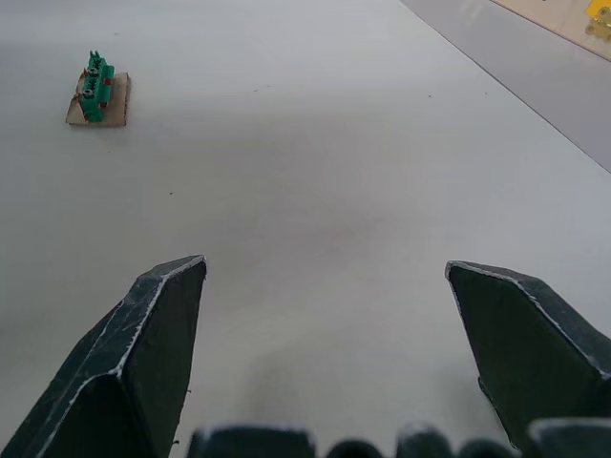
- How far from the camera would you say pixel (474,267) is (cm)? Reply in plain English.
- The camera sees pixel (474,267) at a depth of 9.1 cm.
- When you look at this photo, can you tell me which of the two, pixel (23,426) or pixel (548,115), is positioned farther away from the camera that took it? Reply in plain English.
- Checking pixel (23,426) against pixel (548,115), the farther from the camera turns out to be pixel (548,115).
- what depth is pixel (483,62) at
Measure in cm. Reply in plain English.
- Relative to the camera, pixel (483,62) sits at a depth of 31.9 cm.
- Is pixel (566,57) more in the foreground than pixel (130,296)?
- nope
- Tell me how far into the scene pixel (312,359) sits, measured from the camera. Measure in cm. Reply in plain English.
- Pixel (312,359) is at a depth of 13.0 cm.
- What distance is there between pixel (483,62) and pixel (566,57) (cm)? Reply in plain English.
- The straight-line distance between pixel (483,62) and pixel (566,57) is 10.0 cm.
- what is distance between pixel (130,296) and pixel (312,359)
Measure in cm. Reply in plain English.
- In the real scene, pixel (130,296) and pixel (312,359) are separated by 7.6 cm, point to point.
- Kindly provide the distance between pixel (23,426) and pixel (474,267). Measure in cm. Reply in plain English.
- A straight line from pixel (23,426) to pixel (474,267) would be 9.1 cm long.
